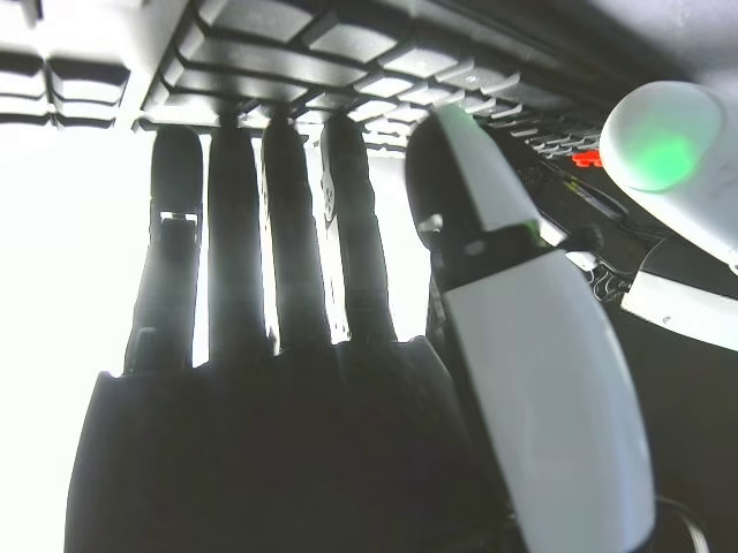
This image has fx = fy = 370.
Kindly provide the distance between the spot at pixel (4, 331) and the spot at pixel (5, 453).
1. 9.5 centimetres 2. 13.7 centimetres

2

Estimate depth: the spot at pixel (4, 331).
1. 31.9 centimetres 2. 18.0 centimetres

1

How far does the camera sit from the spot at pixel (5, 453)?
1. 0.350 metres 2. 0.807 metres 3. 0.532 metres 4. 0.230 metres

1

